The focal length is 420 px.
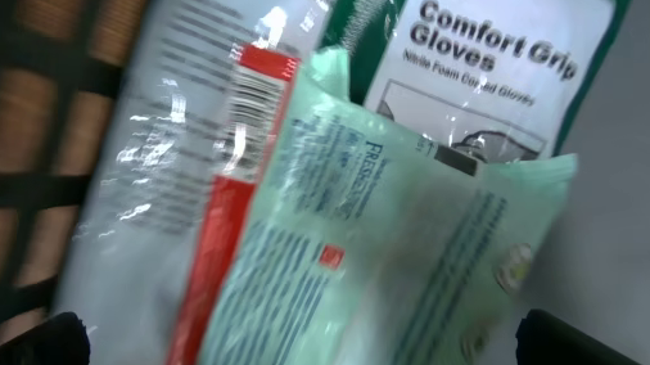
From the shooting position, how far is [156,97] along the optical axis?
0.413ft

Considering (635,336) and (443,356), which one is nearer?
(443,356)

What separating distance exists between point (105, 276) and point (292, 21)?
0.10 metres

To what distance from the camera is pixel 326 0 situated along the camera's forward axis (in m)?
0.12

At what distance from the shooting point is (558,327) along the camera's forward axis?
86 mm

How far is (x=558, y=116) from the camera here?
12.8 centimetres

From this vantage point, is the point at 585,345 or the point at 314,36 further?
the point at 314,36

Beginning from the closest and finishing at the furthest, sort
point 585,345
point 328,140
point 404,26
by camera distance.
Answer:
1. point 585,345
2. point 328,140
3. point 404,26

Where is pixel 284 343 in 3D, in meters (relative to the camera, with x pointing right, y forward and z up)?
(-0.010, 0.106, -0.041)

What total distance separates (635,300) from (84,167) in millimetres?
179

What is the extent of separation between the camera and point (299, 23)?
12.5 centimetres

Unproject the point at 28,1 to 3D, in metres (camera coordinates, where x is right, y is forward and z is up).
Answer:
(-0.070, 0.095, 0.043)

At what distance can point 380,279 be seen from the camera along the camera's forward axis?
0.342 feet

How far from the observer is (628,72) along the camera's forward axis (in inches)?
5.23

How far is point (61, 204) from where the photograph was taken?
12.3 centimetres

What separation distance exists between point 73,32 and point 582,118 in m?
0.15

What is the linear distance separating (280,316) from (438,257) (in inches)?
1.67

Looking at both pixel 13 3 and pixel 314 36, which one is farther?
pixel 314 36

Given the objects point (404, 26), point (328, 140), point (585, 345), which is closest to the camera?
point (585, 345)

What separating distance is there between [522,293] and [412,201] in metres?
0.06

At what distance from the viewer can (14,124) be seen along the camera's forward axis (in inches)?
3.96

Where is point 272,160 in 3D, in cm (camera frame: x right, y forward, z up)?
(-1.4, 10.7, 0.6)
